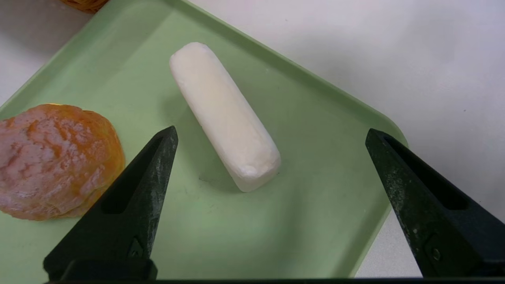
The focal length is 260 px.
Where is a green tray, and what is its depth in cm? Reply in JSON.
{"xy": [292, 230], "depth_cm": 17.0}
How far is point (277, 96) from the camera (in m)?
0.20
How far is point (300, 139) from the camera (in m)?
0.19
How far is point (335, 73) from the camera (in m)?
0.20
